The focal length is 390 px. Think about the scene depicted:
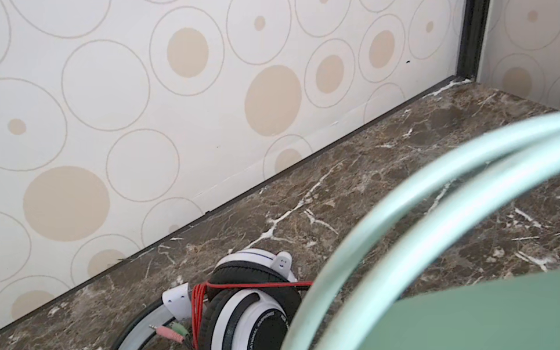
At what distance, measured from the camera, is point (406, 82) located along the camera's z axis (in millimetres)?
779

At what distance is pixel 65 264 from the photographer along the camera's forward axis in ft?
1.79

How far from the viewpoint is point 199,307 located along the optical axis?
15.39 inches

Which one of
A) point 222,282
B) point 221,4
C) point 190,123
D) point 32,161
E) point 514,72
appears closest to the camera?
point 222,282

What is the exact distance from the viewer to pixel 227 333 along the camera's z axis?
330mm

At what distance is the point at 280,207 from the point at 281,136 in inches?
5.37

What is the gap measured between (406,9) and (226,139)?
0.38 meters

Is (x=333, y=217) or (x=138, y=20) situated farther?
(x=333, y=217)

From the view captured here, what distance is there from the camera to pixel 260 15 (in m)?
0.57

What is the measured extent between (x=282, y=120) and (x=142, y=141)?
0.23 metres

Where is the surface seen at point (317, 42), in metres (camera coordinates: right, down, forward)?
(0.056, -0.187, 0.638)

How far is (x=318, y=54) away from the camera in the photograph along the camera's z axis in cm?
64.9

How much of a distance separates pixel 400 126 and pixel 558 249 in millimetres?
313

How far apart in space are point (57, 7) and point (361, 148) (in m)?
0.46

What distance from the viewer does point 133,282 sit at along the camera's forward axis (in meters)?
0.52

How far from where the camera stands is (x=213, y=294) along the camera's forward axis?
0.40 m

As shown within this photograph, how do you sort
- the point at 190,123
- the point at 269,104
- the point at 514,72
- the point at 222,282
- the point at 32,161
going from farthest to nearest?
the point at 514,72
the point at 269,104
the point at 190,123
the point at 32,161
the point at 222,282

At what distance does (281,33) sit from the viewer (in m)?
0.60

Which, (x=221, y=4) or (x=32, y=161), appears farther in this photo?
(x=221, y=4)

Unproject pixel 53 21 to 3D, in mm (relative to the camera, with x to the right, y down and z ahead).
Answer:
(-247, -152, 445)

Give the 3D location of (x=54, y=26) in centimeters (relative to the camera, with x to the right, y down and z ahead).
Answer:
(-24.8, -14.8, 44.7)

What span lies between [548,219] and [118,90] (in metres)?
0.56

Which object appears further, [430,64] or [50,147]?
[430,64]
